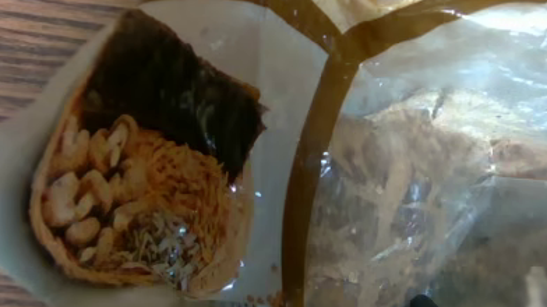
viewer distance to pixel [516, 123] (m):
0.09
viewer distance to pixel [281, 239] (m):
0.08
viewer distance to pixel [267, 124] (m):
0.07
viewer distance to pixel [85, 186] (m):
0.07
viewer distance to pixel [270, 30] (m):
0.08
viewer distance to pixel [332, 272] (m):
0.08
